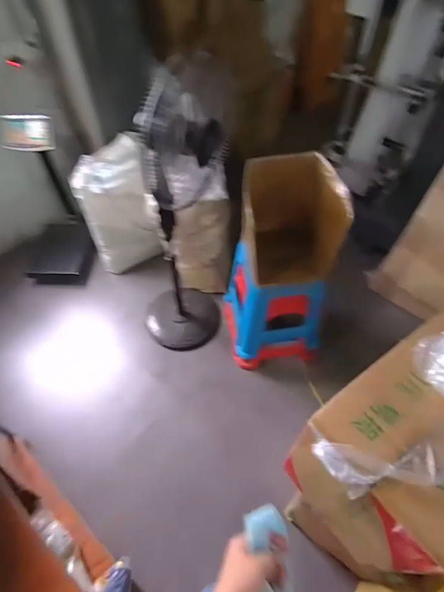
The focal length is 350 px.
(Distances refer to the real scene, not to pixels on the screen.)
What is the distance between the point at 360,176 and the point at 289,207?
4.104ft

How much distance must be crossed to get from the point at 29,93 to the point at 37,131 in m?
0.226

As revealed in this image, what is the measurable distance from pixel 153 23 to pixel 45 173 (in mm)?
1016

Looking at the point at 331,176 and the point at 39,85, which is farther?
the point at 39,85

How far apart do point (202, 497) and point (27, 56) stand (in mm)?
2559

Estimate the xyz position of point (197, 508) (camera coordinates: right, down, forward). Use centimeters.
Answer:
(-14.9, 130.4, 209.6)

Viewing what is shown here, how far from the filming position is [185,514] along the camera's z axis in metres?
2.086

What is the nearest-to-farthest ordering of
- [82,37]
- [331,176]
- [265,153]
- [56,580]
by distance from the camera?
[56,580]
[331,176]
[82,37]
[265,153]

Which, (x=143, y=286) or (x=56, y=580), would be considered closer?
(x=56, y=580)

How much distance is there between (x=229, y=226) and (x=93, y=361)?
124.1cm

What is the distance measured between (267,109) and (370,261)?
115.7cm

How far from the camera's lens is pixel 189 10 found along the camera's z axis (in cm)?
200.3

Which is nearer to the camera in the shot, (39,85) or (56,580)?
(56,580)

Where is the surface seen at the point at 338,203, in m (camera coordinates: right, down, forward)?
(0.346, -0.272, 1.095)

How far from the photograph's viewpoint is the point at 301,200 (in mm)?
1162

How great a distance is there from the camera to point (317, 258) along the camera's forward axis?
1.189 metres

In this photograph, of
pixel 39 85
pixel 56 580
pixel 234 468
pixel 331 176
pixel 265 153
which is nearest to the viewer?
pixel 56 580

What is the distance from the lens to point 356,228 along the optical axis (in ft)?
7.547

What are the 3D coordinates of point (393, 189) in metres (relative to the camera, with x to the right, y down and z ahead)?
(0.955, -0.592, 2.072)

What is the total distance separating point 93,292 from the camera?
6.949 feet

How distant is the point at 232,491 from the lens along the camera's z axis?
2.118 meters

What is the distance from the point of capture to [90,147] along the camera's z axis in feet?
6.428

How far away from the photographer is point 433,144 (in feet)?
5.981
